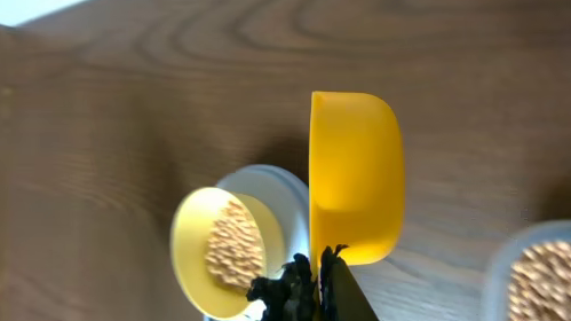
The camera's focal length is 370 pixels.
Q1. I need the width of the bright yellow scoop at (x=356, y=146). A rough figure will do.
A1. Approximately 3 cm.

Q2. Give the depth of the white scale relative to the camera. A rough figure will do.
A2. Around 36 cm.

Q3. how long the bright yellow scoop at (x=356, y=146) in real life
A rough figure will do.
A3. My estimate is 6 cm.

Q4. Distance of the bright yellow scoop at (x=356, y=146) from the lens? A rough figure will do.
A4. Looks like 11 cm.

